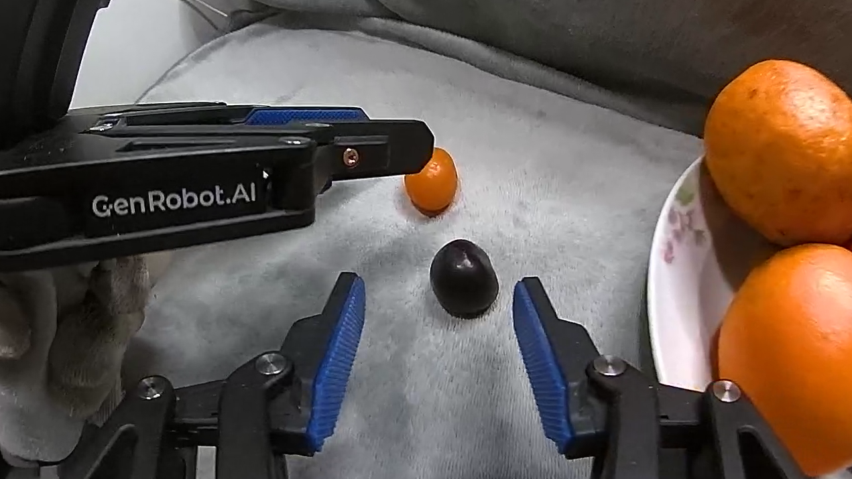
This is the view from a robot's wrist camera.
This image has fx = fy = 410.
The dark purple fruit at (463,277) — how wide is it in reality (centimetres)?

That'd be about 2.3 centimetres.

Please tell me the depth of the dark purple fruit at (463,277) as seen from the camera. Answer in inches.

Depth: 5.5 inches.

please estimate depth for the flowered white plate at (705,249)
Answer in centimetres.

Somewhere near 13.1 centimetres.

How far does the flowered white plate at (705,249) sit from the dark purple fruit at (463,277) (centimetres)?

Just about 9.4 centimetres.

